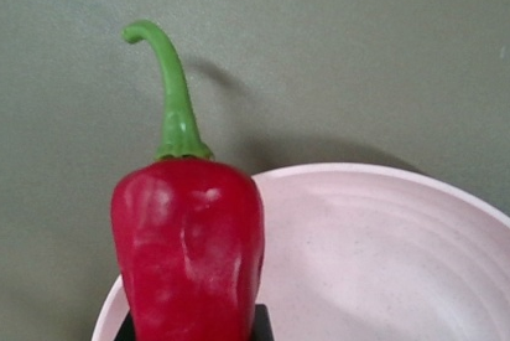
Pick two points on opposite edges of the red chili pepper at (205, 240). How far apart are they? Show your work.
Actual span ~ 3.6 cm
Edges: (114, 240), (263, 240)
Span in the image = 263 - 114 = 149 px
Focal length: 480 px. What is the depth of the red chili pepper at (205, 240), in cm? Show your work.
Depth = focal length * actual span / span in the image = 480 * 3.6 / 149 = 11.6 cm
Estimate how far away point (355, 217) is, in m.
0.18
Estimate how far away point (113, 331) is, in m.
0.18
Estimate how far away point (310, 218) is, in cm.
18.3
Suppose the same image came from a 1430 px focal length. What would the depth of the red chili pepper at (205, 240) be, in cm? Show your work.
Depth = focal length * actual span / span in the image = 1430 * 3.6 / 149 = 34.6 cm
